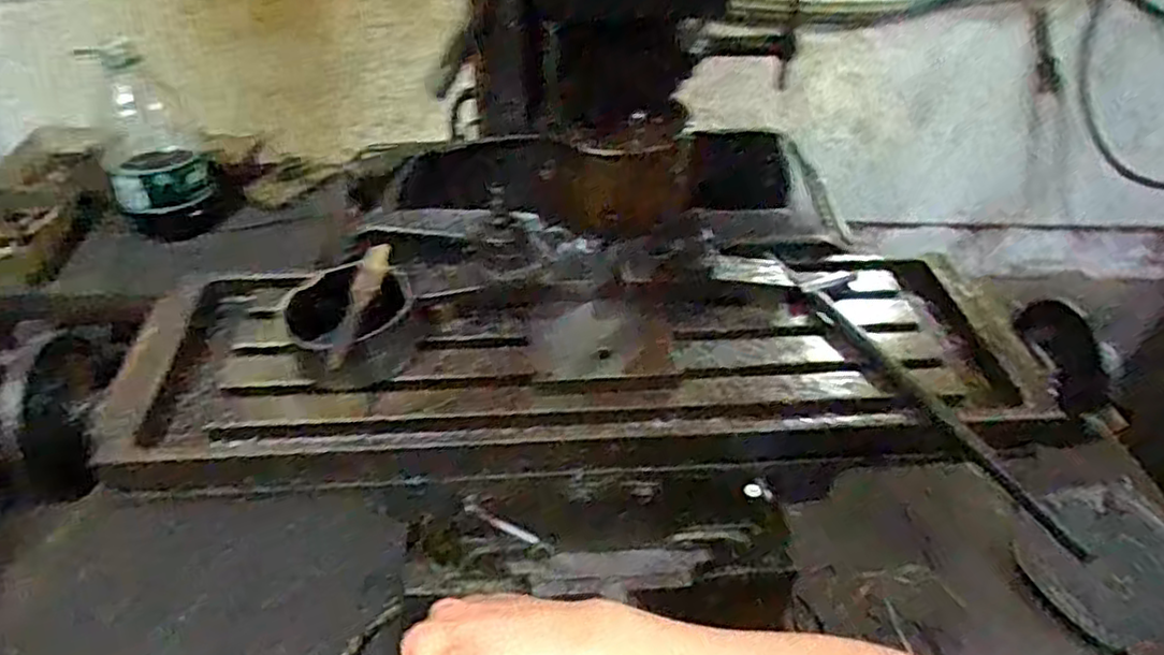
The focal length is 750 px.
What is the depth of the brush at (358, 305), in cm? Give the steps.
Opposite edges: (386, 243), (328, 369)
Actual span parallel to the image plane ≈ 11.5 cm
Span in the image = √((386 − 328)² + (369 − 243)²) = 139 px
Depth = focal length × actual span / span in the image = 750 × 11.5 / 139 = 62.1 cm
